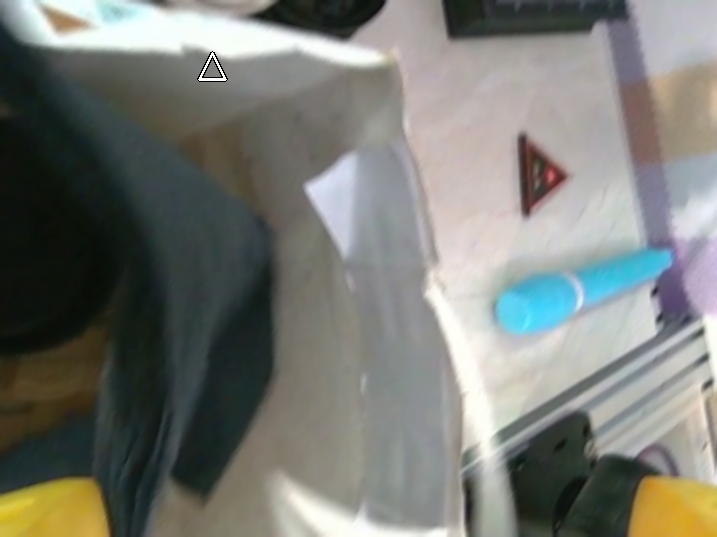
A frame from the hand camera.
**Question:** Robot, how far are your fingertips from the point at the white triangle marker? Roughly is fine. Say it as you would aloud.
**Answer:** One hundred seventeen millimetres.

